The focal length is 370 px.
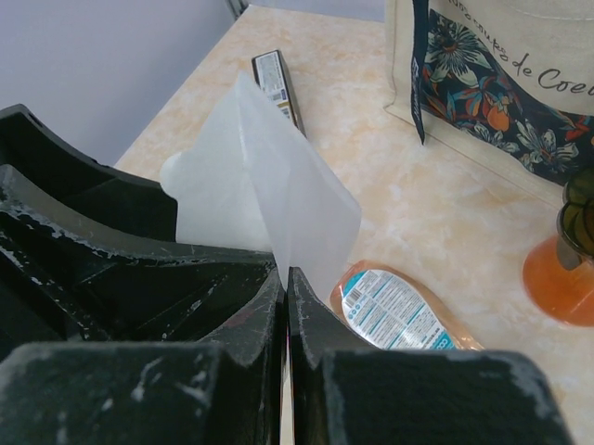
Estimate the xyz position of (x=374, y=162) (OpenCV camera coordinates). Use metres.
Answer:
(0.102, -0.083, 0.480)

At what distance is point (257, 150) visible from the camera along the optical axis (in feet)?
0.466

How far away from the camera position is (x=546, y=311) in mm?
345

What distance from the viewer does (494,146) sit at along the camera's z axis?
1.394ft

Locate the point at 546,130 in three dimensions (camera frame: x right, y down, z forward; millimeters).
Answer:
(213, -81, 307)

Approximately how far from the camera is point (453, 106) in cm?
41.6

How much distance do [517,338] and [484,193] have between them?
164 millimetres

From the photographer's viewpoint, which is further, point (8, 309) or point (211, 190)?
point (211, 190)

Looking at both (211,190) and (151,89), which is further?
(151,89)

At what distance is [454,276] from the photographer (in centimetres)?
38.9

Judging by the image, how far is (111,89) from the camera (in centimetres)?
63.2

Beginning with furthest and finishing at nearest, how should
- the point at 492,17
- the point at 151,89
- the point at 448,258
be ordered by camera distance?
1. the point at 151,89
2. the point at 448,258
3. the point at 492,17

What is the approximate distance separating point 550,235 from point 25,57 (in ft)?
2.354

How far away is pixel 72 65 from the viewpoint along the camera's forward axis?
1.864 ft

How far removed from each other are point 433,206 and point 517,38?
0.679 feet

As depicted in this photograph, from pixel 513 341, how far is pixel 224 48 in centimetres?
66.4

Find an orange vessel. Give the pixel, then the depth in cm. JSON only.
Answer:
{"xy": [557, 278], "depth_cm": 31.3}

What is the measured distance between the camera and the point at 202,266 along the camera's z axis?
141 mm
